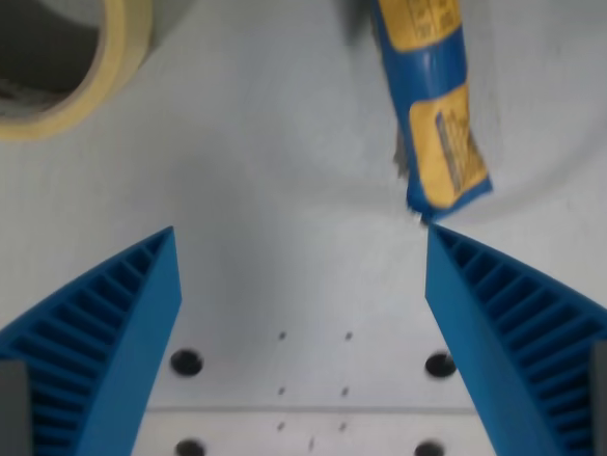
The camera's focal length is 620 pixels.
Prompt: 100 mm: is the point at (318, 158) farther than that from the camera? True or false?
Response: true

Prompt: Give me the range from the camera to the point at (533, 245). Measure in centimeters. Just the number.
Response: 31.9

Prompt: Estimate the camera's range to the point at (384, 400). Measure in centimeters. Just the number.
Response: 35.7

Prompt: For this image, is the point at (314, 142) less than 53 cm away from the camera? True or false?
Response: true

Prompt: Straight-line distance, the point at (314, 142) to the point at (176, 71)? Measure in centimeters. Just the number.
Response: 7.0

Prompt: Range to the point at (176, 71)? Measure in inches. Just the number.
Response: 11.2

